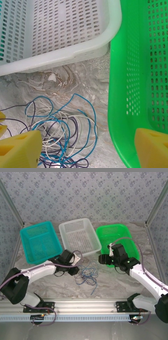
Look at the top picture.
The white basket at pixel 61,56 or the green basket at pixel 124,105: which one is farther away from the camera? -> The white basket is more distant.
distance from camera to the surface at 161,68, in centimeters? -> Somewhere near 21.5 cm.
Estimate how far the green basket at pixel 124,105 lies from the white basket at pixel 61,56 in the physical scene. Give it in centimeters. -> approx 9.4 cm
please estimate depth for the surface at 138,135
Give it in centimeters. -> Roughly 8.8 cm.
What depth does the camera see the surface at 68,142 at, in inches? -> I'd say 9.9 in.
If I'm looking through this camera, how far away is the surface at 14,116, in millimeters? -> The depth is 313 mm.
